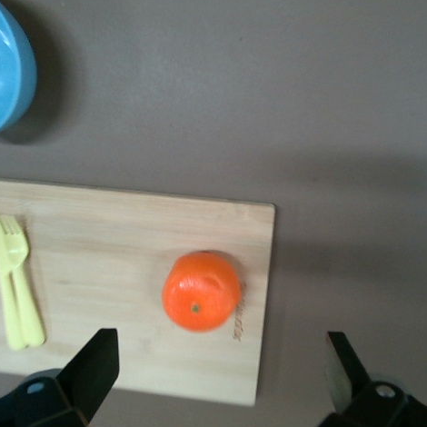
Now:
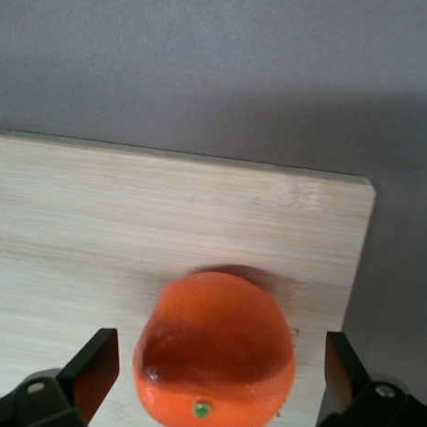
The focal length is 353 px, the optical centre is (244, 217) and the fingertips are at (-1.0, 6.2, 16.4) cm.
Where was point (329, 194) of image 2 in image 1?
[253, 212]
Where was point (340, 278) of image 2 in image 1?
[263, 254]
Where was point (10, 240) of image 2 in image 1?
[93, 242]
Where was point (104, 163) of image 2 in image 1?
[146, 201]
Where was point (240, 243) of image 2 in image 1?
[212, 238]
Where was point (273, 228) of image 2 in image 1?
[228, 229]
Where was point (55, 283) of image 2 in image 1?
[115, 265]
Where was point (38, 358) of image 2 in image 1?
[100, 314]
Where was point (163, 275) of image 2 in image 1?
[173, 257]
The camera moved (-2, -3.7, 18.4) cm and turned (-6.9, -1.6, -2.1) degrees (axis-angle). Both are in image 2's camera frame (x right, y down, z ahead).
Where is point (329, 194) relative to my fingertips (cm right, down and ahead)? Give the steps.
Same point in image 1: (253, 212)
Lens distortion: small
Without the rotation = (253, 212) rotated by (6.9, 1.6, 2.1) degrees = (264, 170)
Shift in x = 264 - 329 = -65 px
Pixels from centre = 264 - 244 = 20 px
Depth = (focal length * move right - pixels from centre * move ahead) / shift = (353 * (-2) - 20 * 18.4) / (-65) = (-706 - 368) / (-65) = -1074 / (-65) = 16.5 cm
Right of the camera = (x - centre x) * depth / focal length = (329 - 244) * 16.5 / 353 = 4.0 cm
Down from the camera = (y - centre y) * depth / focal length = (194 - 217) * 16.5 / 353 = -1.1 cm
Offset = (right, down, depth) - fingertips = (4.0, -1.1, 16.5) - (-1.0, 6.2, 16.4) = (5.0, -7.3, 0.1) cm
Between the fingers? no
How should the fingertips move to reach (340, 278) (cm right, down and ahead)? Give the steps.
Same point in image 1: (263, 254)
Lens distortion: small
Without the rotation = (263, 254) rotated by (6.9, 1.6, 2.1) degrees = (272, 212)
Shift in x = 272 - 340 = -68 px
Pixels from centre = 272 - 244 = 28 px
Depth = (focal length * move right - pixels from centre * move ahead) / shift = (353 * (-2) - 28 * 18.4) / (-68) = (-706 - 515.2) / (-68) = -1221.2 / (-68) = 18.0 cm
Right of the camera = (x - centre x) * depth / focal length = (340 - 244) * 18.0 / 353 = 4.9 cm
Down from the camera = (y - centre y) * depth / focal length = (278 - 217) * 18.0 / 353 = 3.1 cm
Offset = (right, down, depth) - fingertips = (4.9, 3.1, 18.0) - (-1.0, 6.2, 16.4) = (5.9, -3.1, 1.6) cm
Between the fingers? no
